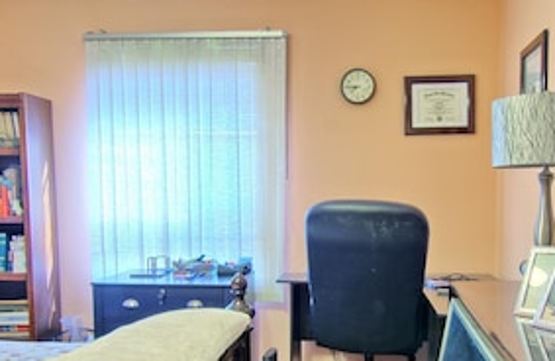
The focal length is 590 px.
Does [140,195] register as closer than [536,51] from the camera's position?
No

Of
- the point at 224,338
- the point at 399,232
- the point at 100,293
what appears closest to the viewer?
the point at 224,338

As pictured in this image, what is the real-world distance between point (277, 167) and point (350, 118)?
55 cm

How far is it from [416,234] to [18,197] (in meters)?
2.39

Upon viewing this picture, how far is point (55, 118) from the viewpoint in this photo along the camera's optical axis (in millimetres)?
4010

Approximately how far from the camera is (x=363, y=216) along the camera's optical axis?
2.75 meters

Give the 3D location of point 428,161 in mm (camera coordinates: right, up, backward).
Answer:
(969, 114, -3706)

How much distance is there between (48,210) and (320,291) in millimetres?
1931

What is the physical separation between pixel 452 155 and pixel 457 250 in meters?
0.60

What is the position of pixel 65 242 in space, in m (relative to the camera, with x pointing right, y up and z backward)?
(-1.33, -0.41, -3.99)

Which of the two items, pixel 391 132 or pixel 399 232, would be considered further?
pixel 391 132

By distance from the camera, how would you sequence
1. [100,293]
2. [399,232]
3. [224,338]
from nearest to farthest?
[224,338], [399,232], [100,293]

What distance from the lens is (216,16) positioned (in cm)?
390

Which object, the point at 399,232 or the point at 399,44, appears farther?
the point at 399,44

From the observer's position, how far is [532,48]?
114 inches

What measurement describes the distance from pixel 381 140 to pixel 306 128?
48 centimetres

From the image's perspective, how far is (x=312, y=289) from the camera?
2967 millimetres

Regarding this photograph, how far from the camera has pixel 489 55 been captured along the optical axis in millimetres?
3662

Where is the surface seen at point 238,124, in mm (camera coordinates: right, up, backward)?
(-222, 334, -3794)

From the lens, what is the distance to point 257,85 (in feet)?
12.4

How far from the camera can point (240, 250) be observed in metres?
3.77

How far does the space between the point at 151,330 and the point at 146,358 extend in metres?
0.27

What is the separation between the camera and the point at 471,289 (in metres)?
2.03
